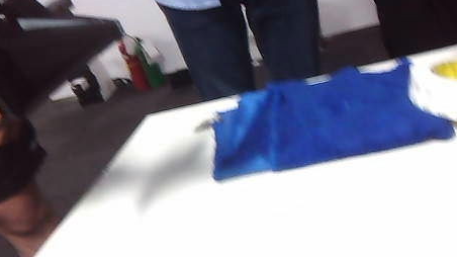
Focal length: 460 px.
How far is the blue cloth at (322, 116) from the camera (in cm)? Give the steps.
True span ≈ 20.2 cm
Edge pixels: (215, 137), (410, 100)
Apparent span = √((410 - 215)² + (137 - 100)²) = 198 px
Depth = focal length × true span / apparent span = 460 × 20.2 / 198 = 46.9 cm
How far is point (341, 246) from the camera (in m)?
0.288
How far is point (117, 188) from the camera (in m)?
0.444
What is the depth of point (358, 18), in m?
3.470
